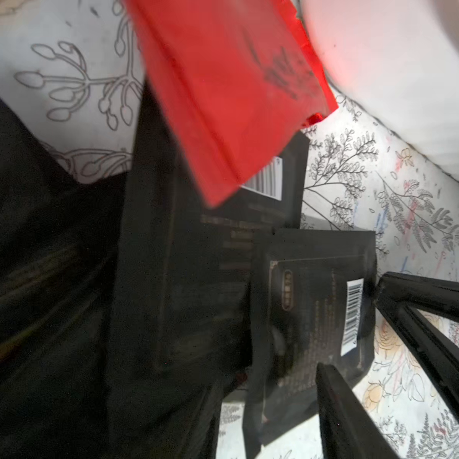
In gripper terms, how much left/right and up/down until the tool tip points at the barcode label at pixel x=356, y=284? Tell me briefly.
About 4.7 cm right and 0.6 cm up.
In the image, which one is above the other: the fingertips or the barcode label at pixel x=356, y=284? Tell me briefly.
In the image, the barcode label at pixel x=356, y=284 is above the fingertips.
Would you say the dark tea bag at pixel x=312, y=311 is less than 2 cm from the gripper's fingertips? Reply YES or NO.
NO.
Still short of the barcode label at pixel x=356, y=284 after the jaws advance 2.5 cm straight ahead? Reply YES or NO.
YES.
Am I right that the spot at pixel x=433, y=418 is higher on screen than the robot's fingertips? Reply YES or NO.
NO.
